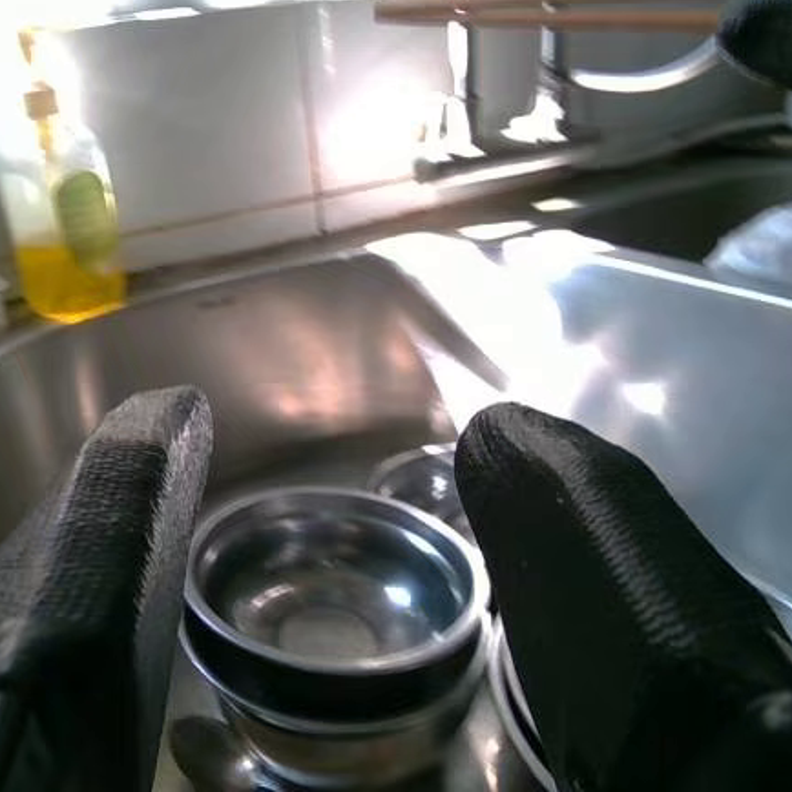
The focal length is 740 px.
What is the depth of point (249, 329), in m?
0.569
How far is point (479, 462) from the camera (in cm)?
9.7
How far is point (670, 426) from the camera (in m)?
0.463
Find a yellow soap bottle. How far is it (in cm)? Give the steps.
Position in the image: (53, 188)
Endpoints: (23, 32), (84, 318)
Size in pixels = √((84 − 23)² + (318 − 32)²) = 292 px
Real size ≈ 18.7 cm
Distance = focal length × real size ÷ size in pixels = 740 × 18.7 ÷ 292 = 47.4 cm
